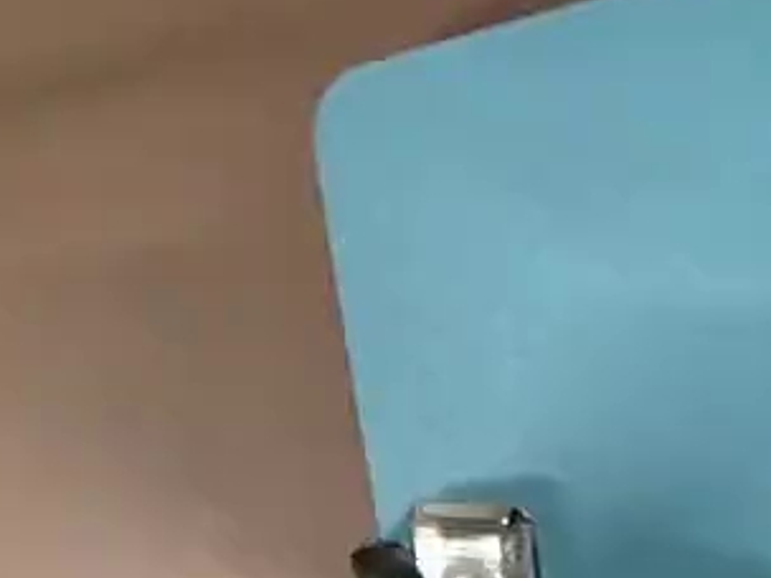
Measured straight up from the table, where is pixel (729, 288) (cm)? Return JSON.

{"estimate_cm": 0.0}

